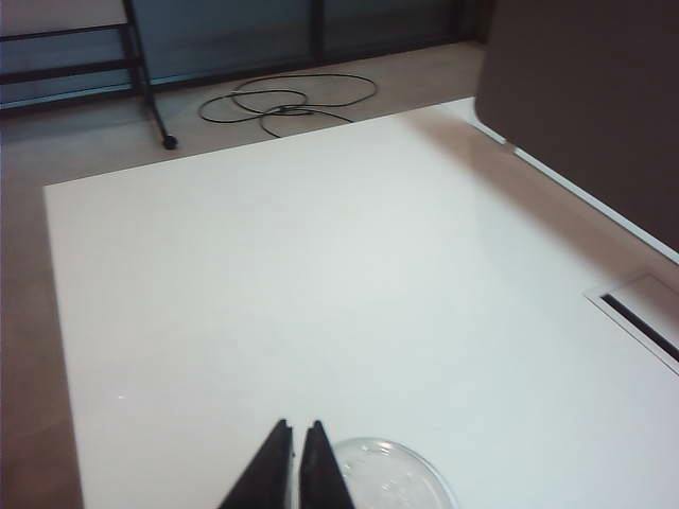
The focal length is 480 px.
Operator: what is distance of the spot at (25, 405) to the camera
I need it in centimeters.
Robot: 110.7 centimeters
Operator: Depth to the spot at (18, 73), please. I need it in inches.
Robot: 69.3 inches
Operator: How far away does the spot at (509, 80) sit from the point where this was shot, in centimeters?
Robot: 74.9 centimeters
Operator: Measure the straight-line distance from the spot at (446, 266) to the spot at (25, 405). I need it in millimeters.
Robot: 1049 millimeters
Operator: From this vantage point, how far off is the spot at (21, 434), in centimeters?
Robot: 105.6 centimeters
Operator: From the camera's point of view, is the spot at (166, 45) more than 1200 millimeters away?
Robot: Yes
